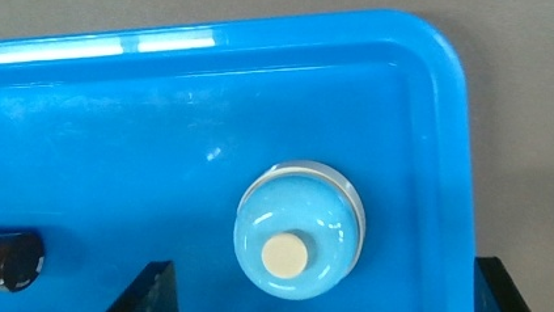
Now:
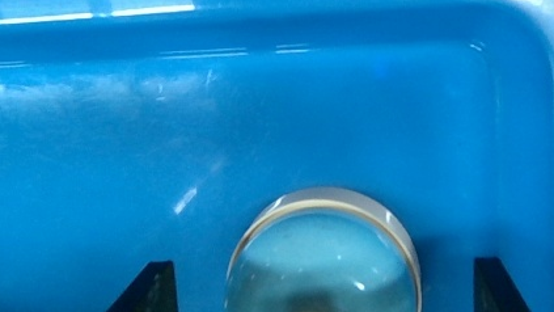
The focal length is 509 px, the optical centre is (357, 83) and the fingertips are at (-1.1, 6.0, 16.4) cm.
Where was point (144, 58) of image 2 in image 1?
[181, 76]
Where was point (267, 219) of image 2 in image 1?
[263, 179]
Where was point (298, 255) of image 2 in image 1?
[280, 202]
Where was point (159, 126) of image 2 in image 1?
[189, 120]
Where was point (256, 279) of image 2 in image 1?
[253, 217]
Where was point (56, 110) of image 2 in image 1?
[122, 111]
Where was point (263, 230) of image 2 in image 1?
[260, 186]
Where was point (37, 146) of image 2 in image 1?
[108, 136]
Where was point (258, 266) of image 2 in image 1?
[255, 209]
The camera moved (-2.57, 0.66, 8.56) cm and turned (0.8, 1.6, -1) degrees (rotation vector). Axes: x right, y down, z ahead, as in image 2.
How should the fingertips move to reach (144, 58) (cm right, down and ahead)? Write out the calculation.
Same point in image 1: (181, 76)
Lens distortion: small
Corrected for the turn = (181, 76) rotated by (-0.8, -1.6, 1) degrees = (165, 80)
Parallax in y = 80 − 58 = 22 px
Pixels from centre = 80 − 83 = -3 px
Depth = (focal length × move down − pixels from centre × move ahead) / parallax = (509 × 0.66 − (-3) × 8.56) / 22 = (335.94 − (-25.68)) / 22 = 361.62 / 22 = 16.4 cm
Right of the camera = (x − centre x) × depth / focal length = (144 − 357) × 16.4 / 509 = -6.9 cm
Down from the camera = (y − centre y) × depth / focal length = (58 − 83) × 16.4 / 509 = -0.8 cm
Offset = (right, down, depth) − fingertips = (-6.9, -0.8, 16.4) − (-1.1, 6.0, 16.4) = (-5.8, -6.8, 0.0) cm
Between the fingers? no
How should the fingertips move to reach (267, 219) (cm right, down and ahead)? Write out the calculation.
Same point in image 1: (263, 179)
Lens distortion: small
Corrected for the turn = (263, 179) rotated by (-0.8, -1.6, 1) degrees = (246, 185)
Parallax in y = 185 − 219 = -34 px
Pixels from centre = 185 − 83 = 102 px
Depth = (focal length × move down − pixels from centre × move ahead) / parallax = (509 × 0.66 − 102 × 8.56) / (-34) = (335.94 − 873.12) / (-34) = -537.18 / (-34) = 15.8 cm
Right of the camera = (x − centre x) × depth / focal length = (267 − 357) × 15.8 / 509 = -2.8 cm
Down from the camera = (y − centre y) × depth / focal length = (219 − 83) × 15.8 / 509 = 4.2 cm
Offset = (right, down, depth) − fingertips = (-2.8, 4.2, 15.8) − (-1.1, 6.0, 16.4) = (-1.7, -1.8, -0.6) cm
Between the fingers? no
